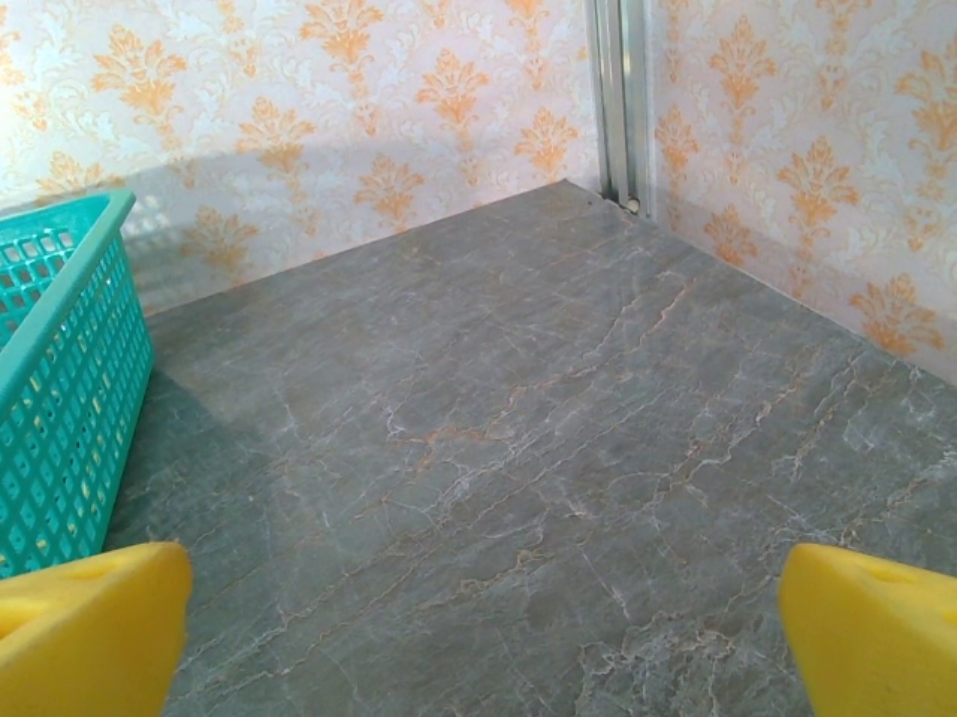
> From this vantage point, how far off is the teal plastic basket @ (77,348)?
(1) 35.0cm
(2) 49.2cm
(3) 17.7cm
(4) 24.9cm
4
